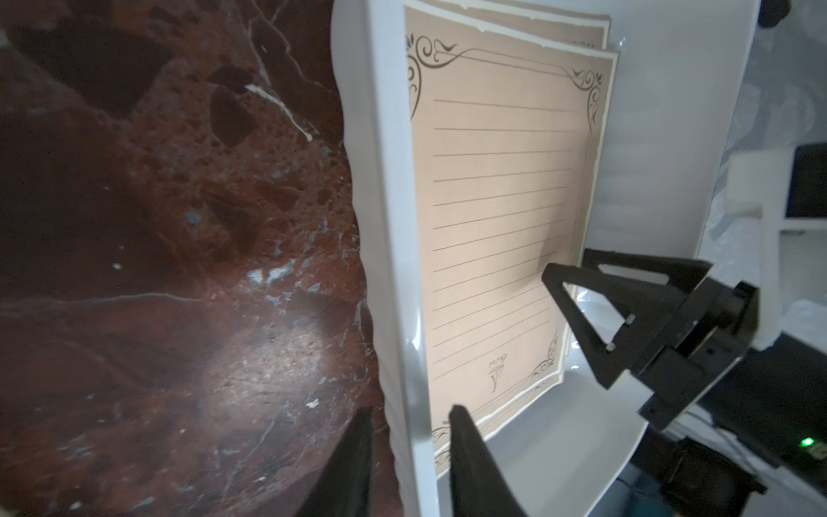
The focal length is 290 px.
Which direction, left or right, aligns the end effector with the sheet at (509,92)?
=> That's right.
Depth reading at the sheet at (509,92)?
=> Close to 16.5 cm.
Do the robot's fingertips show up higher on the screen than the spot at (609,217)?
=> No.
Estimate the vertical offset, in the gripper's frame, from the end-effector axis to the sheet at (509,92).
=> The sheet at (509,92) is 9.2 cm up.
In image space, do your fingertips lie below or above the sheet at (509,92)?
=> In the image, the fingertips are below the sheet at (509,92).
